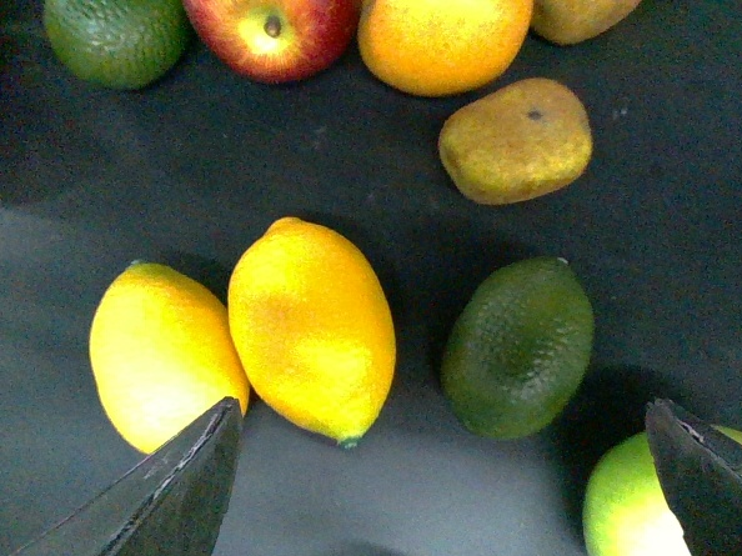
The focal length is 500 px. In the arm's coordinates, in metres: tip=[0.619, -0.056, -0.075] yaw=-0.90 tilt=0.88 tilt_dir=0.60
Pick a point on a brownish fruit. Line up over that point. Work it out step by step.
Brownish fruit: pixel (515, 140)
Going straight down, the gripper lands at: (386, 457)
Offset right in the picture ≈ 0.050 m
Offset up in the picture ≈ 0.132 m
Picture right, in the arm's axes = (cos(yaw), sin(yaw)) = (cos(-0.90), sin(-0.90)) = (0.622, -0.783)
Picture up, in the arm's axes = (-sin(yaw), cos(yaw)) = (0.783, 0.622)
Move = offset right × picture right + offset up × picture up = 0.050 × (0.622, -0.783) + 0.132 × (0.783, 0.622) = (0.134, 0.043) m
Goal = tip + move = (0.619, -0.056) + (0.134, 0.043) = (0.753, -0.013) m
Length of the move = √(0.134² + 0.043²) = 0.141 m
Lined up before moving (within 0.02 m)? 0.141 ≥ 0.02, so no
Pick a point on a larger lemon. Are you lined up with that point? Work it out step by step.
Larger lemon: pixel (310, 327)
Going straight down, the gripper lands at: (386, 457)
Offset right in the picture ≈ -0.033 m
Offset up in the picture ≈ 0.043 m
Picture right, in the arm's axes = (cos(yaw), sin(yaw)) = (cos(-0.90), sin(-0.90)) = (0.622, -0.783)
Picture up, in the arm's axes = (-sin(yaw), cos(yaw)) = (0.783, 0.622)
Move = offset right × picture right + offset up × picture up = -0.033 × (0.622, -0.783) + 0.043 × (0.783, 0.622) = (0.013, 0.053) m
Goal = tip + move = (0.619, -0.056) + (0.013, 0.053) = (0.632, -0.003) m
Length of the move = √(0.013² + 0.053²) = 0.055 m
Lined up (within 0.02 m)? 0.055 ≥ 0.02, so no
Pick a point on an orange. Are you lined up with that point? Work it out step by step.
Orange: pixel (444, 38)
Going straight down, the gripper lands at: (386, 457)
Offset right in the picture ≈ 0.017 m
Offset up in the picture ≈ 0.181 m
Picture right, in the arm's axes = (cos(yaw), sin(yaw)) = (cos(-0.90), sin(-0.90)) = (0.622, -0.783)
Picture up, in the arm's axes = (-sin(yaw), cos(yaw)) = (0.783, 0.622)
Move = offset right × picture right + offset up × picture up = 0.017 × (0.622, -0.783) + 0.181 × (0.783, 0.622) = (0.152, 0.099) m
Goal = tip + move = (0.619, -0.056) + (0.152, 0.099) = (0.771, 0.043) m
Length of the move = √(0.152² + 0.099²) = 0.181 m
Lined up (within 0.02 m)? 0.181 ≥ 0.02, so no
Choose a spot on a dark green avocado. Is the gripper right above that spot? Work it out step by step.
Dark green avocado: pixel (519, 346)
Going straight down, the gripper lands at: (386, 457)
Offset right in the picture ≈ 0.045 m
Offset up in the picture ≈ 0.038 m
Picture right, in the arm's axes = (cos(yaw), sin(yaw)) = (cos(-0.90), sin(-0.90)) = (0.622, -0.783)
Picture up, in the arm's axes = (-sin(yaw), cos(yaw)) = (0.783, 0.622)
Move = offset right × picture right + offset up × picture up = 0.045 × (0.622, -0.783) + 0.038 × (0.783, 0.622) = (0.058, -0.012) m
Goal = tip + move = (0.619, -0.056) + (0.058, -0.012) = (0.677, -0.068) m
Length of the move = √(0.058² + (-0.012)²) = 0.059 m
Lined up (within 0.02 m)? 0.059 ≥ 0.02, so no
